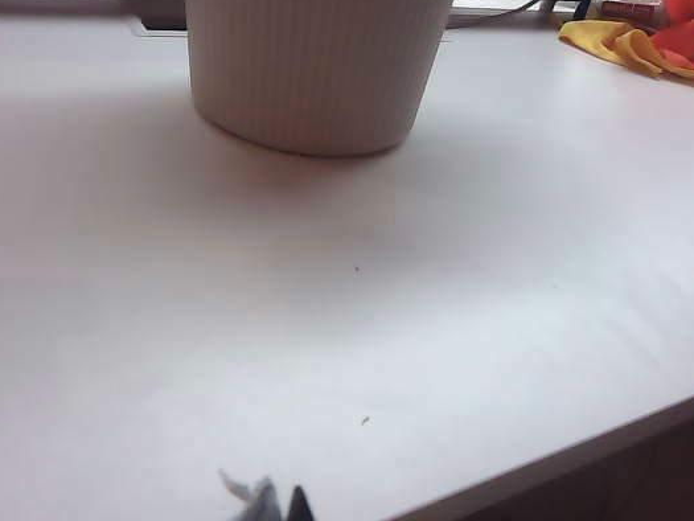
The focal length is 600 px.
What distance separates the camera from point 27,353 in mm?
264

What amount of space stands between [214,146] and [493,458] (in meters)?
0.30

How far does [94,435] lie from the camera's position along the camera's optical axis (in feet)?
0.78

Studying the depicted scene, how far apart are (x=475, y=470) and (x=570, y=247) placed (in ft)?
0.70

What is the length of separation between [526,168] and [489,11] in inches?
21.70

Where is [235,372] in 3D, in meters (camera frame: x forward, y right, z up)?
(0.274, -0.051, -0.051)

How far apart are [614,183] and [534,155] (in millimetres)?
69

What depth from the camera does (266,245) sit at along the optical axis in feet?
1.18

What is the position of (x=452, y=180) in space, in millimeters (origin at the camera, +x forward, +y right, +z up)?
(468, 82, 62)

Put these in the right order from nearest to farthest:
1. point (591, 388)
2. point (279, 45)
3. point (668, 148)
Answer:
point (591, 388)
point (279, 45)
point (668, 148)

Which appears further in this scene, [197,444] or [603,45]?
[603,45]

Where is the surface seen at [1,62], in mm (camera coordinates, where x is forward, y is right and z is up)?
(502, -287, 164)

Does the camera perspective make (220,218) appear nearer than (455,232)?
Yes

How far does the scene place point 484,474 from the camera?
25.4 centimetres

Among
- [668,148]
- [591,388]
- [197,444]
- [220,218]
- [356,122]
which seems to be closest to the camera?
[197,444]

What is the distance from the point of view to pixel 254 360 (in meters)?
0.28

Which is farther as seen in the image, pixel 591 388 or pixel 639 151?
pixel 639 151

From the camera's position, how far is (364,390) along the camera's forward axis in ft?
0.91

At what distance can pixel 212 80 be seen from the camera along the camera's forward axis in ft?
1.48

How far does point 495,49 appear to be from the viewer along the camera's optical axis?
78.5cm

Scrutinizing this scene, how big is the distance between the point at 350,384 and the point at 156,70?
388mm

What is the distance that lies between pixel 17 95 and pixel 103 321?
0.27 m

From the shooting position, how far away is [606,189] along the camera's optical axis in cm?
49.8
